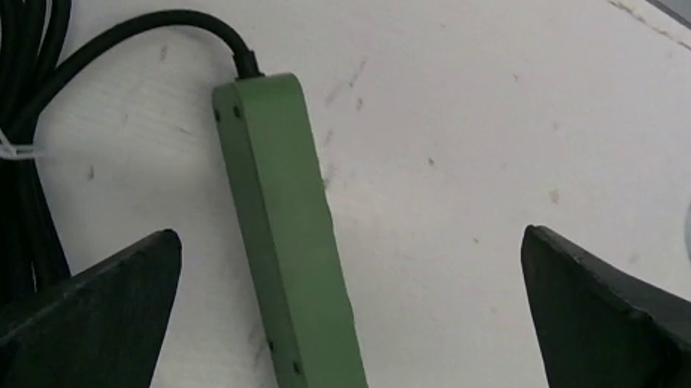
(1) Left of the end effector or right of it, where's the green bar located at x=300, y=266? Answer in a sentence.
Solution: The green bar located at x=300, y=266 is positioned to the gripper's left.
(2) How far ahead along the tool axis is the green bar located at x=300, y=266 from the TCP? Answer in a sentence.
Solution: In the gripper's forward direction, the gap from the tips to the green bar located at x=300, y=266 measures 1.3 in.
